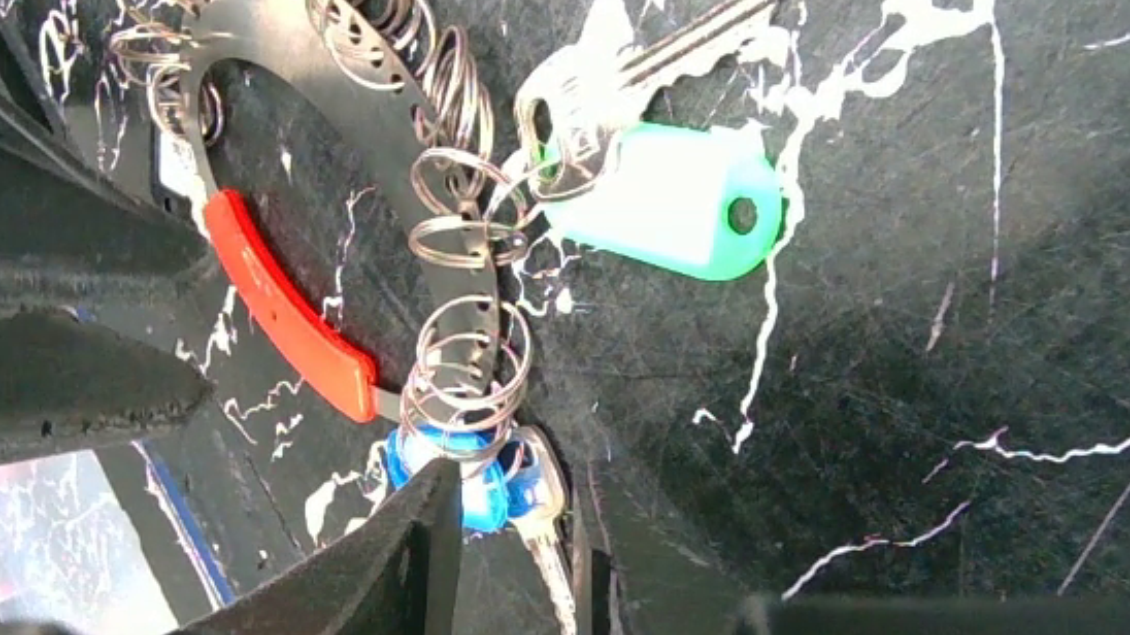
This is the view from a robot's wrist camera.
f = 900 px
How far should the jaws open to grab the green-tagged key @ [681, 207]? 2.2 cm
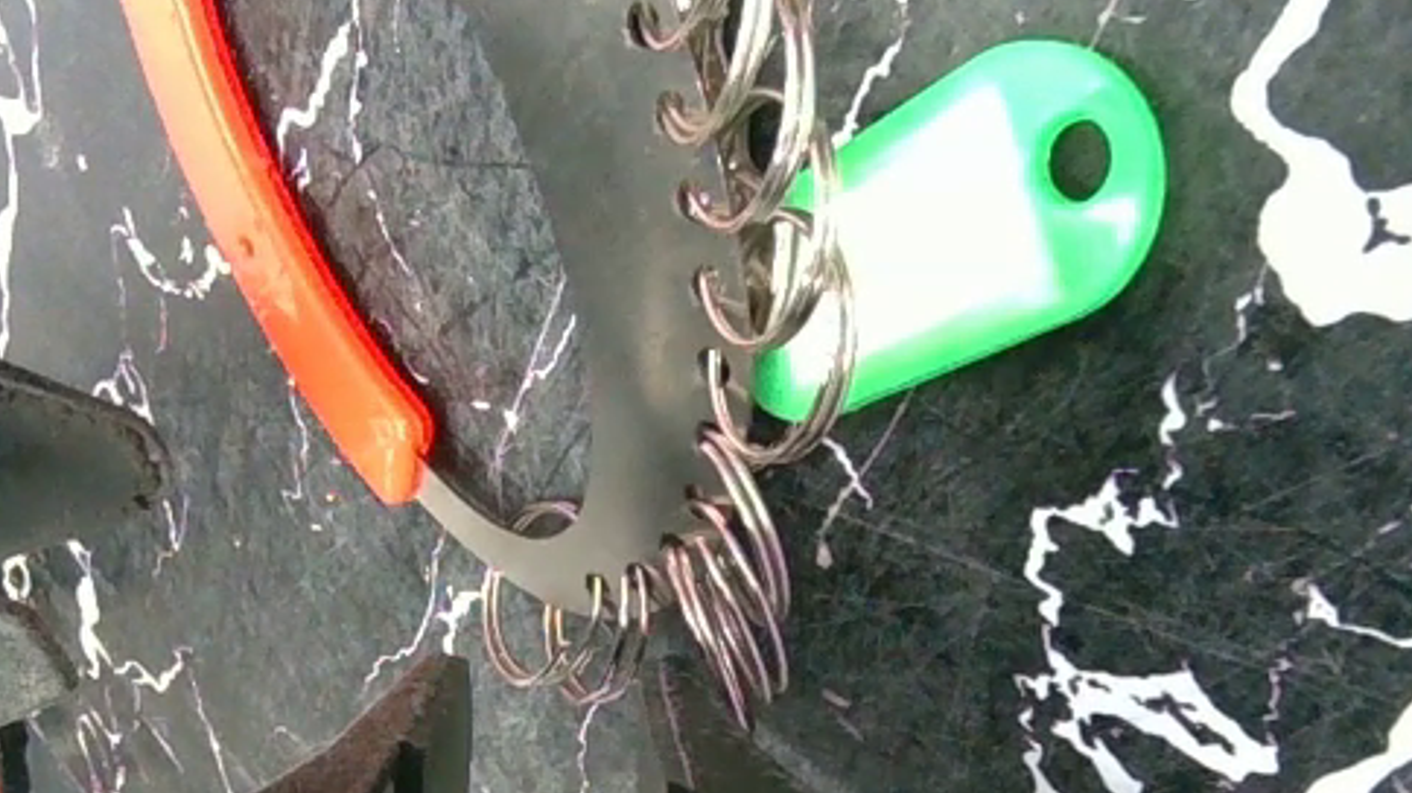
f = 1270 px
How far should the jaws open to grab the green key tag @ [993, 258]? 2.7 cm
